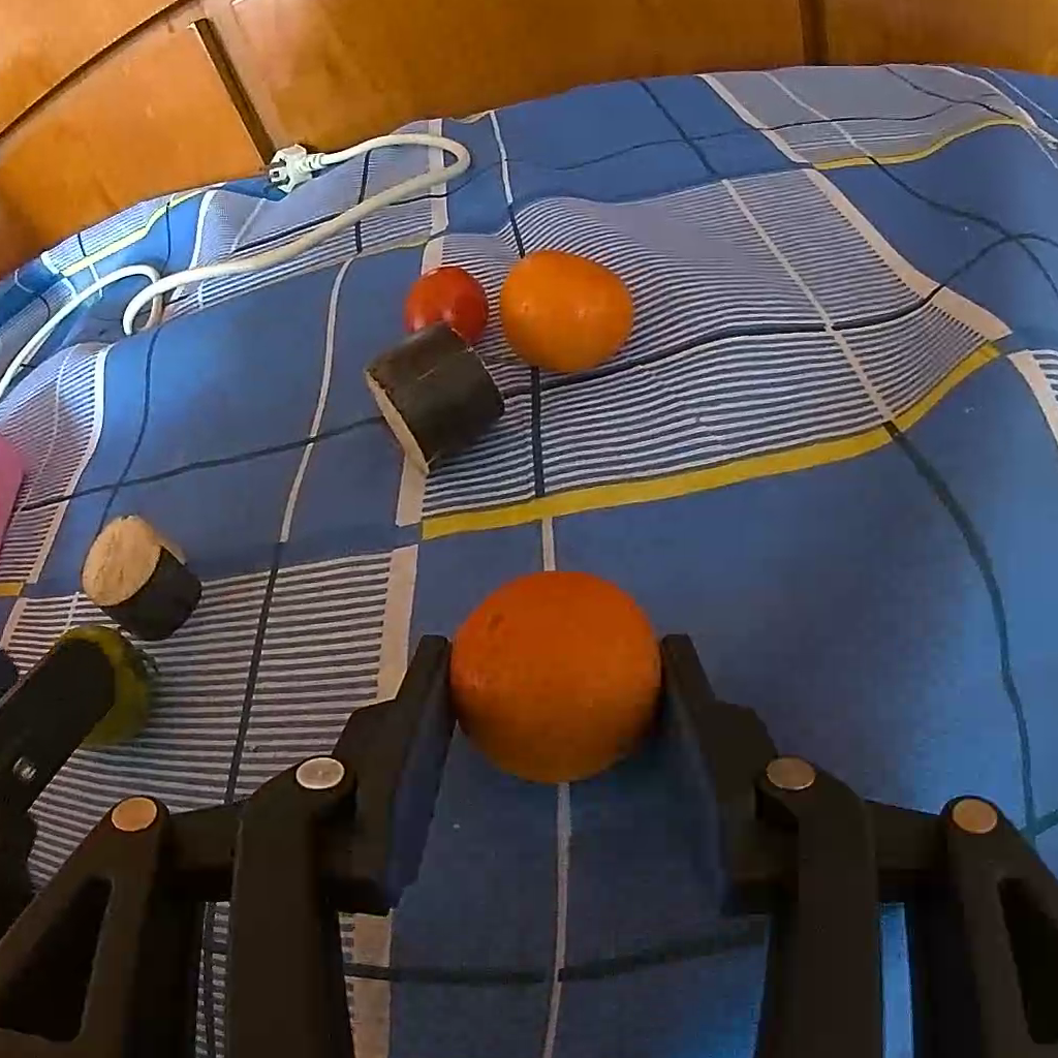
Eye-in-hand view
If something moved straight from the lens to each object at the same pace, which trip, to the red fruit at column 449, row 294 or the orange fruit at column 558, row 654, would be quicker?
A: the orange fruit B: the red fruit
A
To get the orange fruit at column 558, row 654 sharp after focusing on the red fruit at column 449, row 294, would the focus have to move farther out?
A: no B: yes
A
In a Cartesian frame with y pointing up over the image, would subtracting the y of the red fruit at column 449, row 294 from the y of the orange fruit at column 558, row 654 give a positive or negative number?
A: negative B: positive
A
